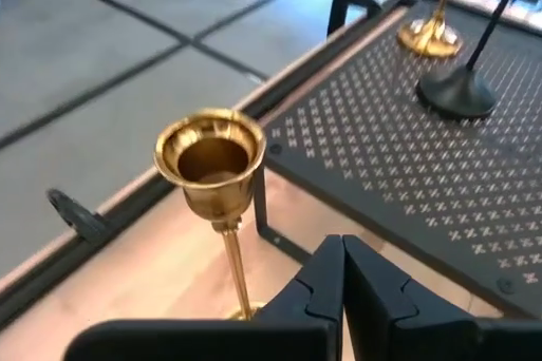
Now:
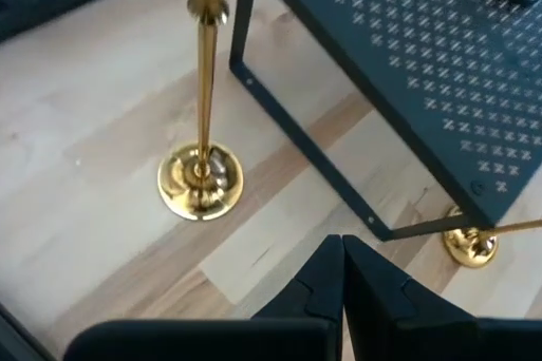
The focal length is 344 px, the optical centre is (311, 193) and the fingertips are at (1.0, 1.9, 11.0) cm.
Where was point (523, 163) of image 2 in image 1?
out of view
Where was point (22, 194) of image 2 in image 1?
out of view
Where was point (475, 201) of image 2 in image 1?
[509, 299]
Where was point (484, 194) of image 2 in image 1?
[515, 291]
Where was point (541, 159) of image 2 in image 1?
out of view
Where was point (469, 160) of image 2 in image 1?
[488, 262]
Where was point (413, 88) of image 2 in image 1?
[412, 214]
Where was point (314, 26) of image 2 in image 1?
[314, 191]
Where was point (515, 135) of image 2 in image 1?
[522, 225]
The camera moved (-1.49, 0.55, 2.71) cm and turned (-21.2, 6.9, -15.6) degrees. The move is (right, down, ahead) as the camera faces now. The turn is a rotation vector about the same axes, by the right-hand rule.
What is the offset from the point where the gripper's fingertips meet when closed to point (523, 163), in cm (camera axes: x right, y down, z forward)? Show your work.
In image 1: out of view, so can't triangulate
Depth by eye ≈ 21.9 cm
Right of the camera = (x - centre x) × depth / focal length = (523 - 311) × 21.9 / 344 = 13.5 cm
Down from the camera = (y - centre y) × depth / focal length = (163 - 193) × 21.9 / 344 = -1.9 cm
From the fingertips = (right, down, depth) - fingertips = (13.5, -1.9, 21.9) - (1.0, 1.9, 11.0) = (12.5, -3.8, 10.9) cm
Between the fingers? no
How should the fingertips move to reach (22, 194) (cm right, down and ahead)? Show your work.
In image 1: out of view, so can't triangulate
Depth by eye ≈ 25.1 cm
Right of the camera ≈ -21.5 cm
Down from the camera ≈ 0.1 cm
From the fingertips = (right, down, depth) - fingertips = (-21.5, 0.1, 25.1) - (1.0, 1.9, 11.0) = (-22.5, -1.8, 14.1) cm
Between the fingers? no
